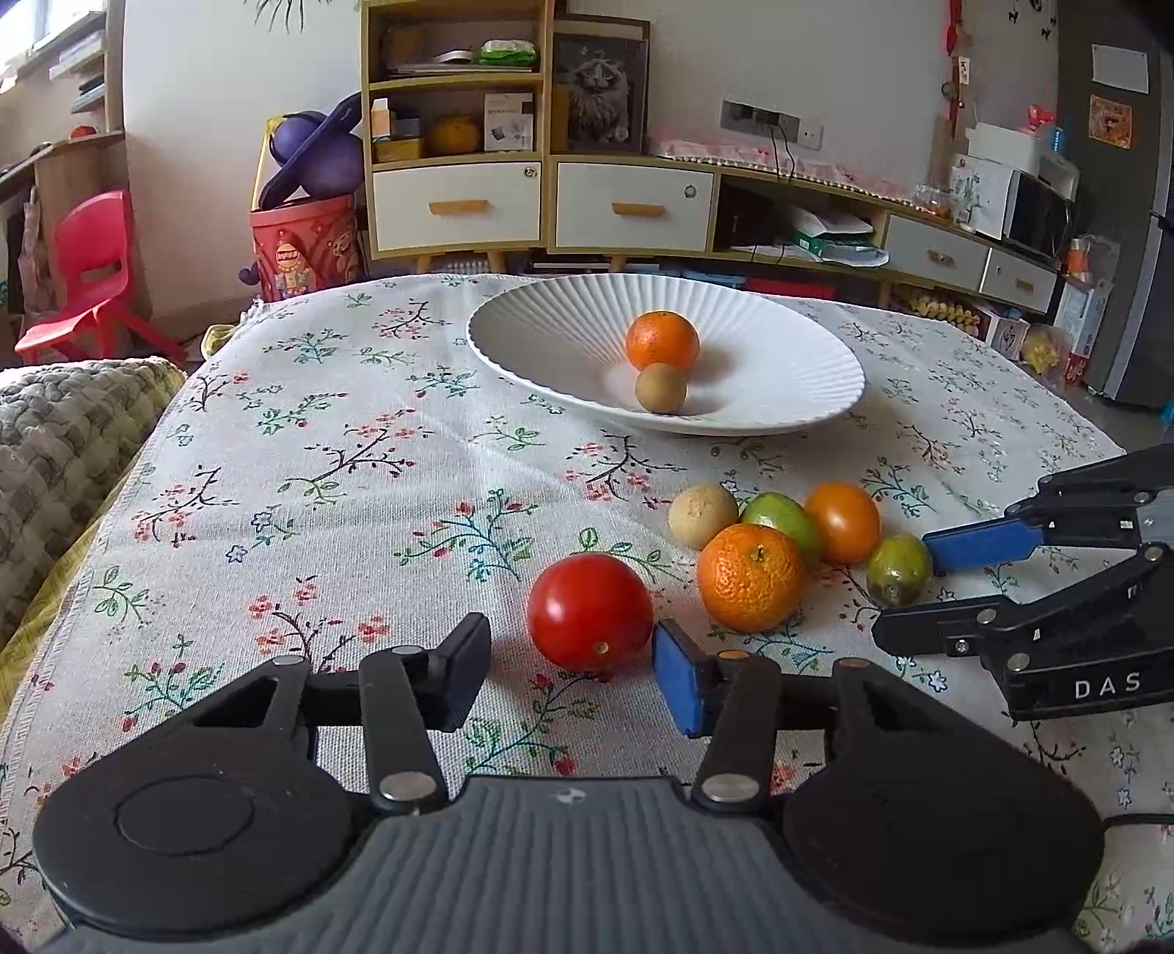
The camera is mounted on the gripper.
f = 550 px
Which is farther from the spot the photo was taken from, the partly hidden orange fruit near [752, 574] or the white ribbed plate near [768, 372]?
white ribbed plate

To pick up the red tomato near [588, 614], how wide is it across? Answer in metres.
0.035

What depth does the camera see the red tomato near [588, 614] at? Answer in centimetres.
14.5

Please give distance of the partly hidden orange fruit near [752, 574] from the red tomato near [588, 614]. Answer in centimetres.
5.4

